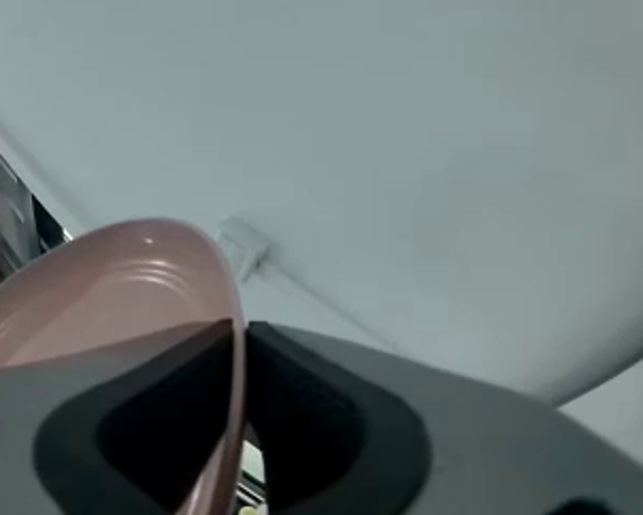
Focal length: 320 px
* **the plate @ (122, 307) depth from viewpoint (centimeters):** 16.0
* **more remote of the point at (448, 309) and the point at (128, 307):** point at (448, 309)
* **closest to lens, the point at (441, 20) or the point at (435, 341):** point at (441, 20)
